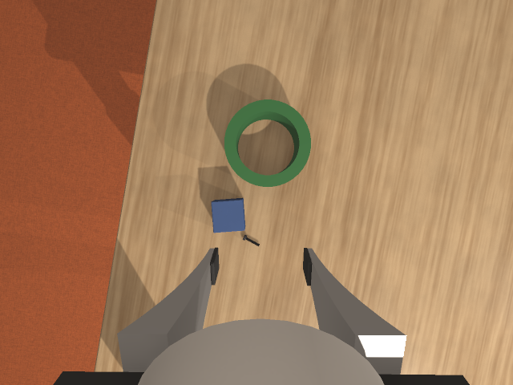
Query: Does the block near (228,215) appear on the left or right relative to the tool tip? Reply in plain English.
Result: In the photo, the block near (228,215) is found to the left of the gripper.
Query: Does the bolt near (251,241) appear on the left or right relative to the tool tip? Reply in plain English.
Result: In the photo, the bolt near (251,241) is found to the left of the gripper.
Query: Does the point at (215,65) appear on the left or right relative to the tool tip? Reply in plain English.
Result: In the photo, the point at (215,65) is found to the left of the gripper.
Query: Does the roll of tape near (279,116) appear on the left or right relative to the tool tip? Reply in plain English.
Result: In the photo, the roll of tape near (279,116) is found to the right of the gripper.
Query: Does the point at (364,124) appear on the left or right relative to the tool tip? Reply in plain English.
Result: In the photo, the point at (364,124) is found to the right of the gripper.
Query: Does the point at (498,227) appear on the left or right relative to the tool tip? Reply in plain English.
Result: In the photo, the point at (498,227) is found to the right of the gripper.
